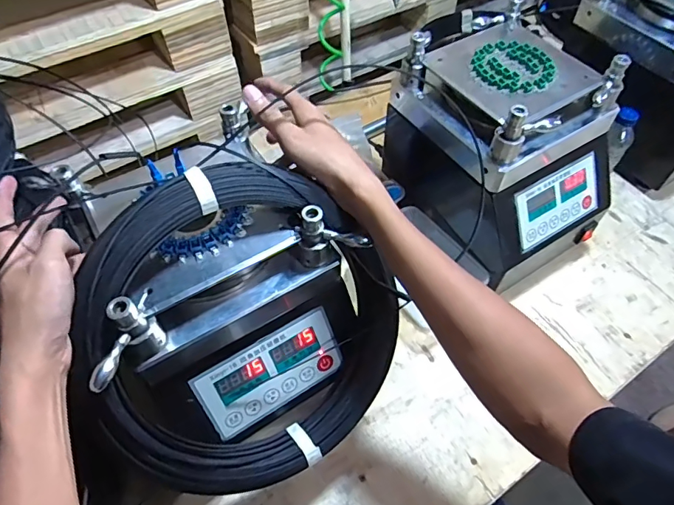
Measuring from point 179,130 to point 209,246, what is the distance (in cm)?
64.5

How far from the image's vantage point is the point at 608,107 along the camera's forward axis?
0.59 metres

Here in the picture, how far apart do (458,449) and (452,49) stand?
1.733 feet

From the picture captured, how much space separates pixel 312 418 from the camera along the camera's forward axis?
19.57 inches

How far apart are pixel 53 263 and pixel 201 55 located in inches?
26.01

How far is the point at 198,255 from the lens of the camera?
41.9 centimetres

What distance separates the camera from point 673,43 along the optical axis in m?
0.67

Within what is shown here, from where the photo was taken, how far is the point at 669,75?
2.385 feet

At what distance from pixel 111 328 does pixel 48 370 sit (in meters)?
0.05

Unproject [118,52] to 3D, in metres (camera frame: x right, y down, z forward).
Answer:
(-0.431, -0.395, 0.913)

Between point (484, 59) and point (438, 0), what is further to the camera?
point (438, 0)

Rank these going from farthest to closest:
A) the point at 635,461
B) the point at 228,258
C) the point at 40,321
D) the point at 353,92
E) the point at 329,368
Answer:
the point at 353,92 > the point at 329,368 > the point at 228,258 > the point at 40,321 > the point at 635,461

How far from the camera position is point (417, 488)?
1.831ft

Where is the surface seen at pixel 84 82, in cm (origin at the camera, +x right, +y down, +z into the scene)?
(-49.9, -33.6, 91.5)

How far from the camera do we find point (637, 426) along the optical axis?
30.4cm

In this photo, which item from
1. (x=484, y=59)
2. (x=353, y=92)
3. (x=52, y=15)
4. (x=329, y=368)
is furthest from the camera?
(x=353, y=92)

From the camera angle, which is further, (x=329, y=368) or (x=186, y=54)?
(x=186, y=54)

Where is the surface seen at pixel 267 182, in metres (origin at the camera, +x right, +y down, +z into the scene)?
(-0.061, -0.062, 0.408)

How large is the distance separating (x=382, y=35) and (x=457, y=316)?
103.8 centimetres

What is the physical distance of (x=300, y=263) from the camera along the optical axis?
1.502 feet

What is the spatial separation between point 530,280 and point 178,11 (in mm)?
745

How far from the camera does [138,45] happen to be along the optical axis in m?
0.91

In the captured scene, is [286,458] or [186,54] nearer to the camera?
[286,458]
